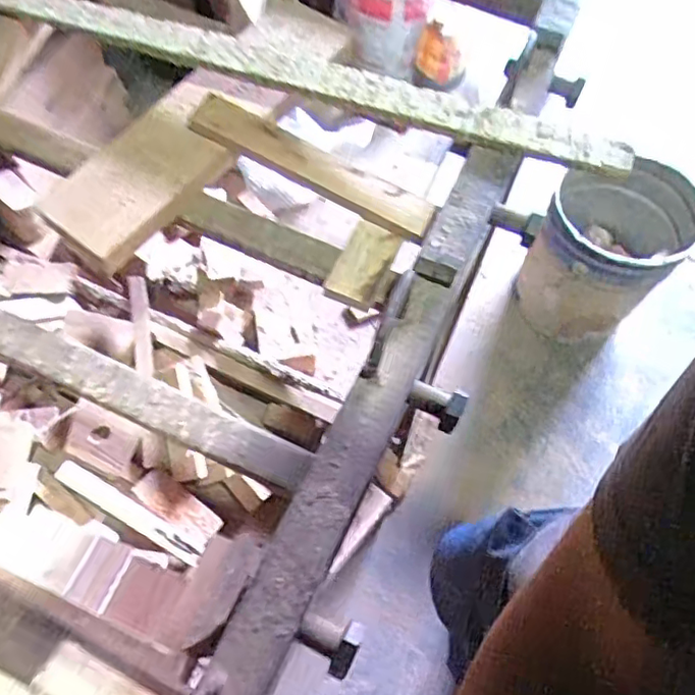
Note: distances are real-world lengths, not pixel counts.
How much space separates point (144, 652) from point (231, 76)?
0.652m

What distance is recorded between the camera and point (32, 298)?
4.392 ft

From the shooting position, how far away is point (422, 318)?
63.4cm

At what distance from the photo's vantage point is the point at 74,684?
43.2 cm

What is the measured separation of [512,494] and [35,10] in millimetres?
1237

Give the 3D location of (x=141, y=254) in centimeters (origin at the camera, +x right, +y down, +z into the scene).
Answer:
(-44.7, -20.2, 134.6)

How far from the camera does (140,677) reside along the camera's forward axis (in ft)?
1.501

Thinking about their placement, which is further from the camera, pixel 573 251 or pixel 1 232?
pixel 1 232

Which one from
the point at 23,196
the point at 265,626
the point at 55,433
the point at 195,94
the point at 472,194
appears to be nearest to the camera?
the point at 265,626

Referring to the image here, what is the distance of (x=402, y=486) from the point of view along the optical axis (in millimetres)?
1386

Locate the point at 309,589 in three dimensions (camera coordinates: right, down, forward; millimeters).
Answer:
(-32, 204, 524)

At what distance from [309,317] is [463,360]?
1.275 feet

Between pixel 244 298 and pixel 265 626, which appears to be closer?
pixel 265 626

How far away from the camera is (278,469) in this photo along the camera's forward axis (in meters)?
0.668

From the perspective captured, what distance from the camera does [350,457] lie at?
1.886ft

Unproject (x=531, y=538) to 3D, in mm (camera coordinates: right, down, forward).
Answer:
(177, 184, 599)

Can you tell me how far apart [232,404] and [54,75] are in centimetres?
86.6

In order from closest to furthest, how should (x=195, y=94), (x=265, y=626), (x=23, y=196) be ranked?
(x=265, y=626) < (x=195, y=94) < (x=23, y=196)

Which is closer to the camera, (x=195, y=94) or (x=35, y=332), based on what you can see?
(x=35, y=332)

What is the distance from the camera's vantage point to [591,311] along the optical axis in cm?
128.6

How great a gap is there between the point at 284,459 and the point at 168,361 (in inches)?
28.47

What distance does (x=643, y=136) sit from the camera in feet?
3.354

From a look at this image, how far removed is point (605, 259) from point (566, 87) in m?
0.407
